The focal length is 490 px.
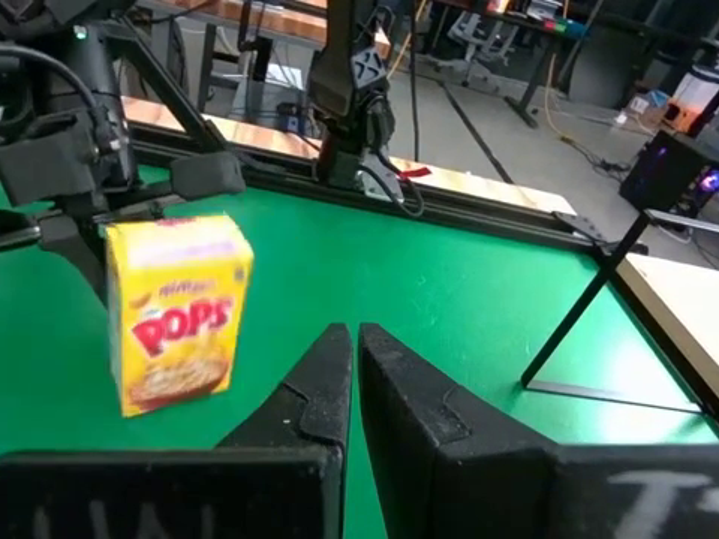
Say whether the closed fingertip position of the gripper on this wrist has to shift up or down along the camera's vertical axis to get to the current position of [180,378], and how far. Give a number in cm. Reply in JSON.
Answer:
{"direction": "down", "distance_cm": 5.2}

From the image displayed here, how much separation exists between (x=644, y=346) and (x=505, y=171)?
9.449ft

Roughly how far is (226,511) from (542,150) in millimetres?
4136

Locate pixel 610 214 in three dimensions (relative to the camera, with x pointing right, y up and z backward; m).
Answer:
(1.554, 0.342, -3.169)

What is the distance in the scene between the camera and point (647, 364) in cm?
52.4

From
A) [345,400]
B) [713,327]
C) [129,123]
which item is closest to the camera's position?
[345,400]

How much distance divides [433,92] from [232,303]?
14.326 ft

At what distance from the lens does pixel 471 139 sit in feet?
11.70

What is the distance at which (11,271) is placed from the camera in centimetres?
36.2

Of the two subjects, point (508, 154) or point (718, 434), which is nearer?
point (718, 434)

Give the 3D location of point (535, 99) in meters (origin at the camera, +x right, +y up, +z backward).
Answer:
(1.641, 1.599, -4.711)

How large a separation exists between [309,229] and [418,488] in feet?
1.57

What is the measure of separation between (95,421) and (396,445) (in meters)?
0.29

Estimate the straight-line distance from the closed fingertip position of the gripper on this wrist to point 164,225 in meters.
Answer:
0.20

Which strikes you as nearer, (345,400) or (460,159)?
(345,400)

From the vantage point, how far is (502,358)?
46.2 cm

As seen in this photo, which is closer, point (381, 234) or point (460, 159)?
point (381, 234)

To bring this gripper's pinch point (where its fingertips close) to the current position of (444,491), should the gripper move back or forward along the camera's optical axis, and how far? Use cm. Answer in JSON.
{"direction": "back", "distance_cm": 5.4}

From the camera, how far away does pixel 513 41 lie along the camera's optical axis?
436.4cm

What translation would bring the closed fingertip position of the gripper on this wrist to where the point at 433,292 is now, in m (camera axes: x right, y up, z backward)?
(0.074, -0.006, -0.400)

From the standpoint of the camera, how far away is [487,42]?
13.721 ft

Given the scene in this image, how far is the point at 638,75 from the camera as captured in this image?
4.68 m

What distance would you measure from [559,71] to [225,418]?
16.969 feet

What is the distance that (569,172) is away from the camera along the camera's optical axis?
11.746 ft

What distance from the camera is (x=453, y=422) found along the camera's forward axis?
0.07 metres

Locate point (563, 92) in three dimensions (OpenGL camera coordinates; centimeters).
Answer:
(194.5, 170.2, -481.9)

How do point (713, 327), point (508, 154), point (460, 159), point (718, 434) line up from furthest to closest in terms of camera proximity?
point (508, 154)
point (460, 159)
point (718, 434)
point (713, 327)
